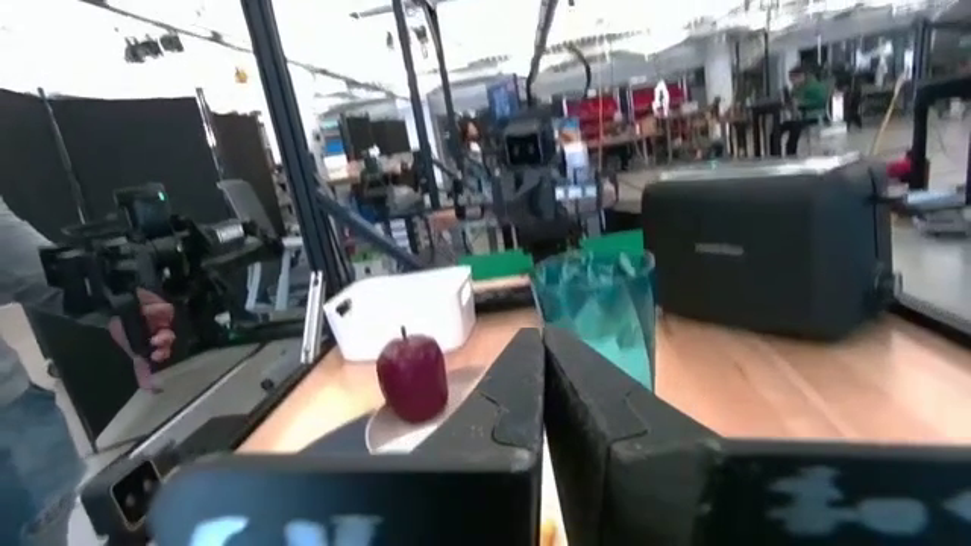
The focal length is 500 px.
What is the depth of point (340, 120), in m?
4.885
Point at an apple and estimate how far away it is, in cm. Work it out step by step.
Position in the image: (410, 376)
Opposite edges: (379, 379), (445, 371)
Size in pixels = √((445 - 379)² + (379 - 371)²) = 66 px
Physical size ≈ 6.5 cm
Distance from the camera = focal length · physical size / size in pixels = 500 · 6.5 / 66 = 49.2 cm
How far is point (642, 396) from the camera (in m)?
0.071
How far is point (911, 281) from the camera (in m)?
2.624
